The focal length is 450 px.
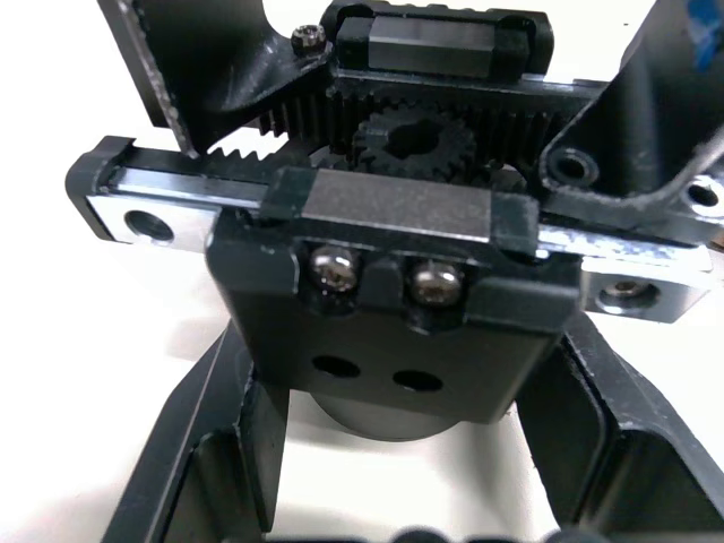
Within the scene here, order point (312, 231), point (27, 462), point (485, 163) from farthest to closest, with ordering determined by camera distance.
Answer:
point (27, 462) > point (485, 163) > point (312, 231)

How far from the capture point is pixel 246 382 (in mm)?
64

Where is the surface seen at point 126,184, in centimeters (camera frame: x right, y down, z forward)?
(-3.0, -1.1, 5.7)

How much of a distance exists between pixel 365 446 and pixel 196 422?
45 millimetres

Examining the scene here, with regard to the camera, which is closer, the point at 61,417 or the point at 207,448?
the point at 207,448

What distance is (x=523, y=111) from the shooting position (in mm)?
65

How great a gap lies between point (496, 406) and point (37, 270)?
12.8cm

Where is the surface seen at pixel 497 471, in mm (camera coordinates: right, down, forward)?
(28, 41, 90)

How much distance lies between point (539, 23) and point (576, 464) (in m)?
0.06

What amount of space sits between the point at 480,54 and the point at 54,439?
11.1cm

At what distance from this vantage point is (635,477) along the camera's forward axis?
57mm

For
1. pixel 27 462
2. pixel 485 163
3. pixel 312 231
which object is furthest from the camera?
pixel 27 462

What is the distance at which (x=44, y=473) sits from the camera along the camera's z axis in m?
0.09

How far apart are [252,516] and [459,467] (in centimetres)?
4.4

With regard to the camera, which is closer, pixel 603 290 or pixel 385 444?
pixel 603 290

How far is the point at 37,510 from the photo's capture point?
8.7 cm

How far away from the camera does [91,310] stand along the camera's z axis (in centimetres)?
11.4

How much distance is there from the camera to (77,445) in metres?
0.09

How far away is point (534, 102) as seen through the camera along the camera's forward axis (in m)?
0.06

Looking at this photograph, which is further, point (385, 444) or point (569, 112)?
point (385, 444)

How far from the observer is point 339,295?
5.1 cm

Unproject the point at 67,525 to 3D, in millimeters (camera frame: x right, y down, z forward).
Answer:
(-56, 49, 85)

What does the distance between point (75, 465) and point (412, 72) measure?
0.326ft
